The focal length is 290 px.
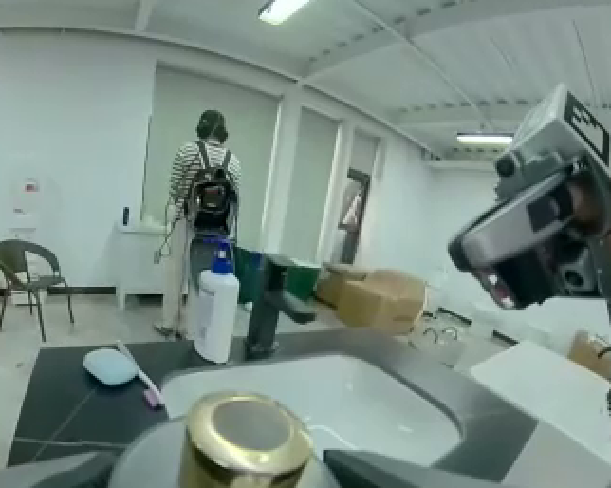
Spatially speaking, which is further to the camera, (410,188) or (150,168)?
(410,188)

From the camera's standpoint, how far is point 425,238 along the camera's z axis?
5551 mm

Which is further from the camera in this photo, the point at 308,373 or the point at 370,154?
the point at 370,154

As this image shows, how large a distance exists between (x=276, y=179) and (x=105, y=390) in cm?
343.4

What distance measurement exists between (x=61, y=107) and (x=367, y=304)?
11.644 ft

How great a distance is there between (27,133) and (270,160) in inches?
103.87

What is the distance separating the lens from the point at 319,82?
137.01 inches

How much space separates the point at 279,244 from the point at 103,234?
211.1cm

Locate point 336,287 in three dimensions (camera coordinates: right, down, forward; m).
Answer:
(0.398, 0.533, 3.621)

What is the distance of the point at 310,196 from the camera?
4005mm

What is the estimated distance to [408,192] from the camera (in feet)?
16.72

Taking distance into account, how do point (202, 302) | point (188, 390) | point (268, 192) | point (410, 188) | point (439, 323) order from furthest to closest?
point (410, 188) → point (439, 323) → point (268, 192) → point (202, 302) → point (188, 390)

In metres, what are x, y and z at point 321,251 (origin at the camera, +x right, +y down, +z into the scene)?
(0.233, 0.106, 4.233)

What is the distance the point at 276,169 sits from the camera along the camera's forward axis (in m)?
3.56

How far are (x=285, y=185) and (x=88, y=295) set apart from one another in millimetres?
2605

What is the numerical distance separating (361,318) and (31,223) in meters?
3.30

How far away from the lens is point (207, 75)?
2921 mm

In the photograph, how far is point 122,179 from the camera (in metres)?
2.43

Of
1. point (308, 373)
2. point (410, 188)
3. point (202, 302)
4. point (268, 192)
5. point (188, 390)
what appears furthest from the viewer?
point (410, 188)

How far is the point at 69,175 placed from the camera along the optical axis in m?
2.09

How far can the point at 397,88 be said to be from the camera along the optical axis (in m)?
3.58

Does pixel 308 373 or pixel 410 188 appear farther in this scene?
pixel 410 188

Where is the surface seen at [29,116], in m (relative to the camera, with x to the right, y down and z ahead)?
(-2.319, -1.349, 1.797)
